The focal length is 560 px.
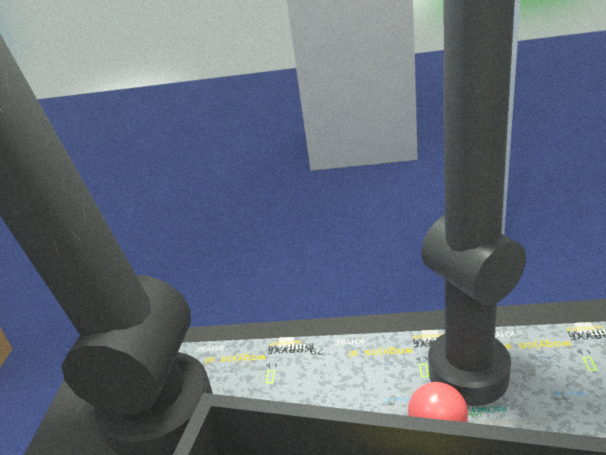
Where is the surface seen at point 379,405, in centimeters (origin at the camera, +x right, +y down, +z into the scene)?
(8.2, 19.0, 59.8)

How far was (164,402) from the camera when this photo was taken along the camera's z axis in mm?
582

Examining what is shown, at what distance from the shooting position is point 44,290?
246.4 cm

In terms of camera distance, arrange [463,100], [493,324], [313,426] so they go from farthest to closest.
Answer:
[493,324] > [313,426] > [463,100]

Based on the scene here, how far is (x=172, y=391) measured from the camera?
1.923 feet

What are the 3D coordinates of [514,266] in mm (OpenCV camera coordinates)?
(192, 35, 506)

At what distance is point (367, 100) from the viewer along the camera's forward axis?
2868 mm

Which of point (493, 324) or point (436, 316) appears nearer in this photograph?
point (493, 324)

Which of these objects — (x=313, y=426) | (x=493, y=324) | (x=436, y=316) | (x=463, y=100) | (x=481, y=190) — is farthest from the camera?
(x=436, y=316)

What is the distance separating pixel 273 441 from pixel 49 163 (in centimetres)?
32.4

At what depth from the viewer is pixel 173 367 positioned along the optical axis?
58.5 cm

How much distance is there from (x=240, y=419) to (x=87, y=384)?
0.152 meters

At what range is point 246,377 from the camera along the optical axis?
2.152 ft

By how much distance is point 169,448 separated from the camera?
575 millimetres

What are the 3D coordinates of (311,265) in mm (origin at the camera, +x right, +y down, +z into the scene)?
(37, 160, 2356)

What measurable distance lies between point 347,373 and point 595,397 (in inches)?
10.10

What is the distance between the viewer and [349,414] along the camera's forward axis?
19.73 inches

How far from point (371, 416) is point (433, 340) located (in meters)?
0.198

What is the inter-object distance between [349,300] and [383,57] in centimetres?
128.8

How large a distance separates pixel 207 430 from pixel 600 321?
18.37 inches

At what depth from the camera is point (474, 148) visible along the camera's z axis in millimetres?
442

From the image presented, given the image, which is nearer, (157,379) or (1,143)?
(1,143)
